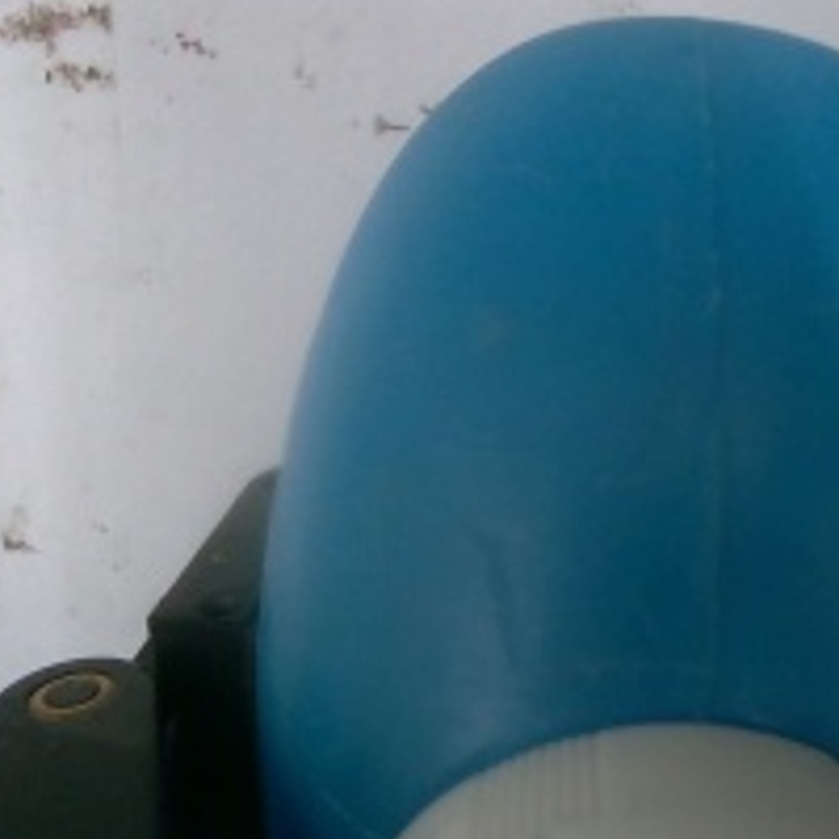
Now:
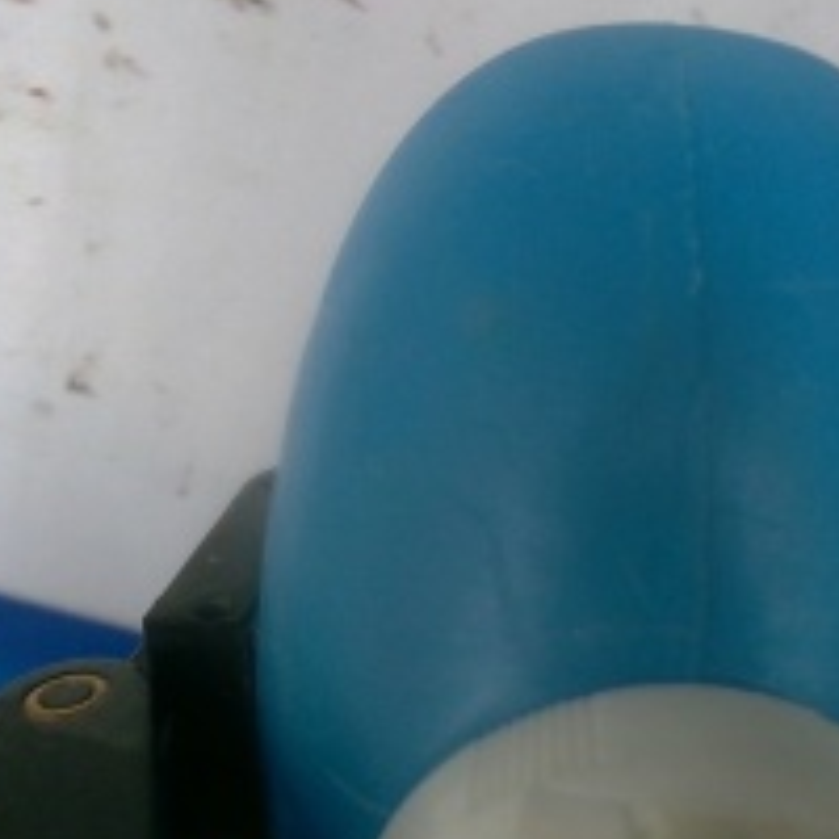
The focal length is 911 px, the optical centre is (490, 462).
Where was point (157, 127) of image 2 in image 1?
[24, 244]
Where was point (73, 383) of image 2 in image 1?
[8, 541]
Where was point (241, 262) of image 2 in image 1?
[152, 370]
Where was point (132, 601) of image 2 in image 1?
hidden
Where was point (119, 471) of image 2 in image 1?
[80, 624]
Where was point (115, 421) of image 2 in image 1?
[62, 571]
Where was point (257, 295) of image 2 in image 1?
[179, 403]
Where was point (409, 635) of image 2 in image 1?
moved
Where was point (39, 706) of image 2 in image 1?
on the gripper
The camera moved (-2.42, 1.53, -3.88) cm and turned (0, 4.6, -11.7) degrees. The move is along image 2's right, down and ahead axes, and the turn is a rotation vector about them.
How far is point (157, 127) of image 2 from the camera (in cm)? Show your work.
Same point in image 1: (24, 244)
Lens distortion: small
With the camera's turn undone = (24, 244) rotated by (0, -4.6, 11.7) degrees = (-14, 133)
Shift in x = -14 - 157 = -171 px
Pixels from centre = -14 - 490 = -504 px
Depth = (focal length · move right - pixels from centre · move ahead) / shift = (911 · (-2.42) - (-504) · (-3.88)) / (-171) = (-2204.62 - 1955.52) / (-171) = -4160.14 / (-171) = 24.3 cm
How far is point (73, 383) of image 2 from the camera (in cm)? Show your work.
Same point in image 1: (8, 541)
Lens distortion: small
With the camera's turn undone = (8, 541) rotated by (0, -4.6, 11.7) degrees = (-96, 433)
Shift in x = -96 - 73 = -169 px
Pixels from centre = -96 - 490 = -586 px
Depth = (focal length · move right - pixels from centre · move ahead) / shift = (911 · (-2.42) - (-586) · (-3.88)) / (-169) = (-2204.62 - 2273.68) / (-169) = -4478.3 / (-169) = 26.5 cm
